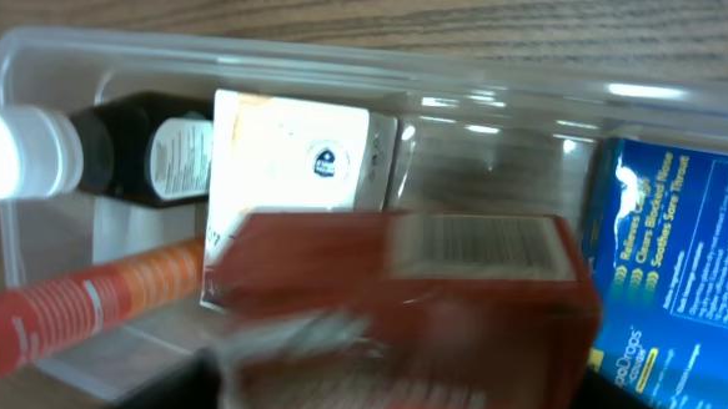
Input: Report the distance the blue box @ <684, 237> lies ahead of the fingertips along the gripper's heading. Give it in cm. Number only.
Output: 5.0
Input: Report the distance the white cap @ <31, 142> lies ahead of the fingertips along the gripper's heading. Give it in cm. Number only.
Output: 5.3
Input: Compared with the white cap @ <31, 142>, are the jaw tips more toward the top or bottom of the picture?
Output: bottom
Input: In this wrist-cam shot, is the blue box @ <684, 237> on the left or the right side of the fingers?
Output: right
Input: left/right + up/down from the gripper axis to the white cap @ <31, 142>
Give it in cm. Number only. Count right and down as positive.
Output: -11.0, -4.1
